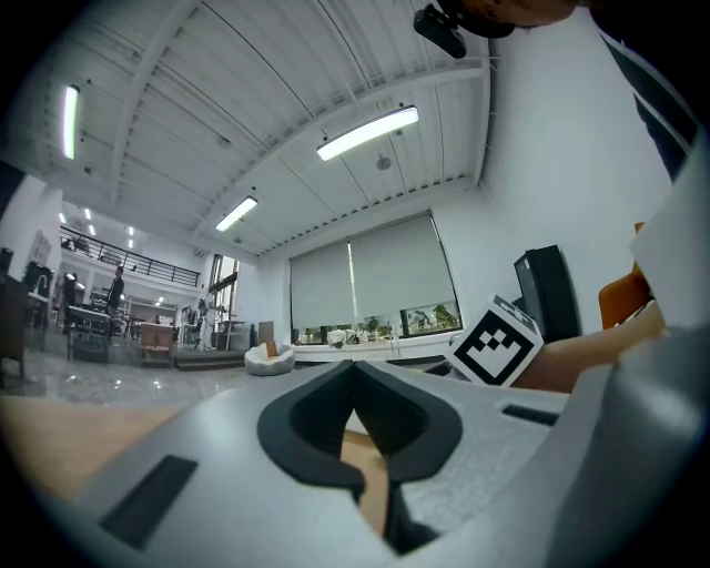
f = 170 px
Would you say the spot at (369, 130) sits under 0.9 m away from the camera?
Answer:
nope
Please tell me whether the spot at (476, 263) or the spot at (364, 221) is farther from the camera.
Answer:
the spot at (364, 221)
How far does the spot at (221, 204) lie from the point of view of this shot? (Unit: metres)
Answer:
2.33 m
